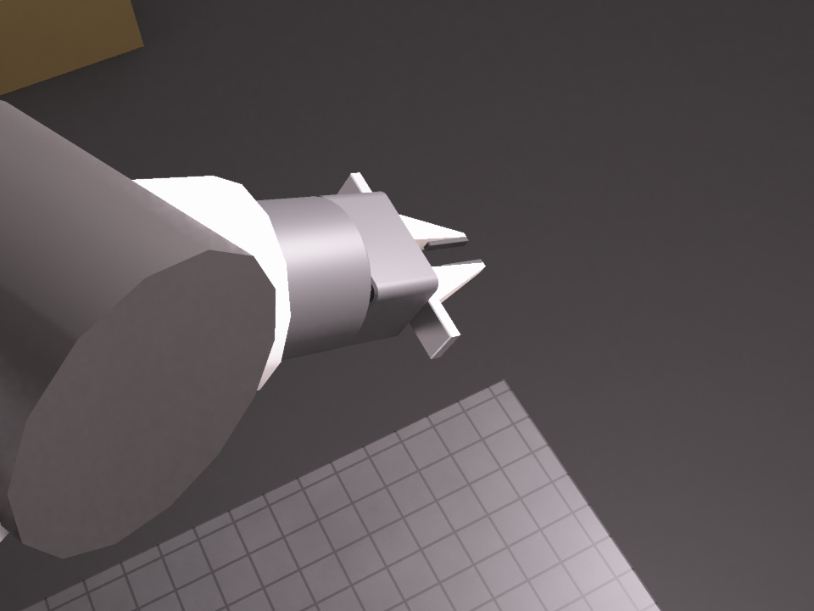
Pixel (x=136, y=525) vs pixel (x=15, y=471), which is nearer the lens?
Pixel (x=15, y=471)
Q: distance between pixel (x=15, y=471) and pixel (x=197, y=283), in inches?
About 2.6 inches
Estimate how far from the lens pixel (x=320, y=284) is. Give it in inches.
About 13.8 inches
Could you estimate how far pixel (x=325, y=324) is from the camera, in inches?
About 14.1 inches
